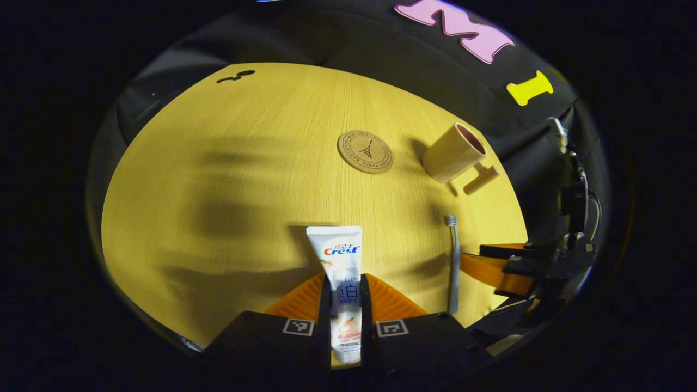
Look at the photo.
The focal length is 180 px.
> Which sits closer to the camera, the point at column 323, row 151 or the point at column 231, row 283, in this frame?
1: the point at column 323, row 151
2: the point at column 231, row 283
2
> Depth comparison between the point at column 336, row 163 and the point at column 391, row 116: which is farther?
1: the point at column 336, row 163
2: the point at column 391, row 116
2
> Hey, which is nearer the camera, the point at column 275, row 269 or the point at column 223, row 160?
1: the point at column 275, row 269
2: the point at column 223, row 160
1
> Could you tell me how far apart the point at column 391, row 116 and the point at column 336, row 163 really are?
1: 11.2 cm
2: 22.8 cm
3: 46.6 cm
2
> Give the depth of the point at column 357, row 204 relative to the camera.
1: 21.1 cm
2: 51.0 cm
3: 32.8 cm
1
